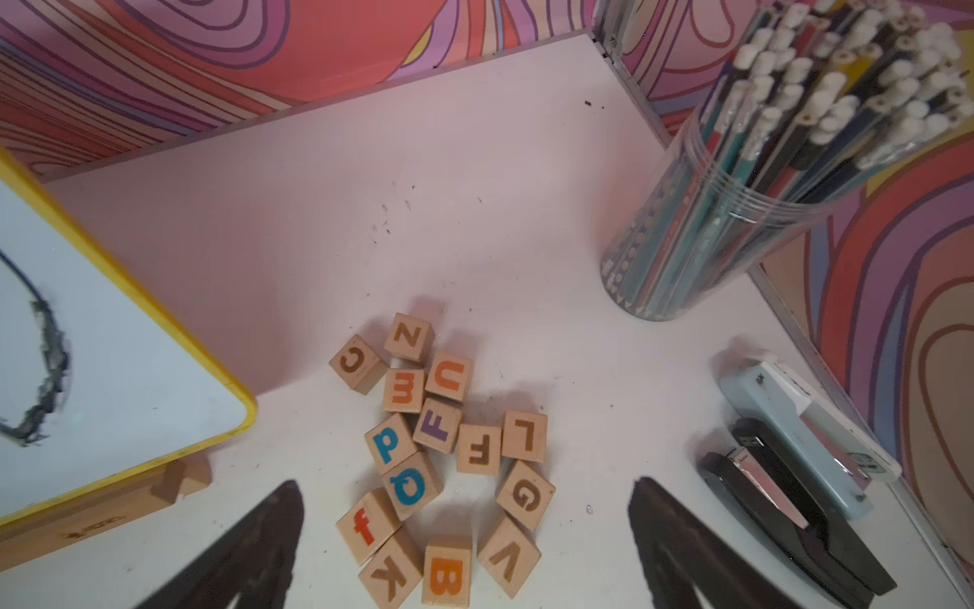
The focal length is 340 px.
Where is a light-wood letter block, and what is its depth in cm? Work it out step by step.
Position in the image: (509, 554)
Opposite edges: (490, 573), (528, 538)
Size in the image = √((528 − 490)² + (573 − 538)²) = 52 px
Physical size ≈ 3.1 cm
Distance = focal length × physical size / size in the image = 340 × 3.1 / 52 = 20.3 cm
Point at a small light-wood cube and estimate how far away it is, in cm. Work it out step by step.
Position in the image: (360, 366)
Opposite edges: (341, 349), (376, 382)
Size in the image = √((376 − 341)² + (382 − 349)²) = 48 px
Physical size ≈ 3.6 cm
Distance = focal length × physical size / size in the image = 340 × 3.6 / 48 = 25.5 cm
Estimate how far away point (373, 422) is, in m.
0.276
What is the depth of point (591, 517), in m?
0.247
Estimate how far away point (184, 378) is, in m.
0.204
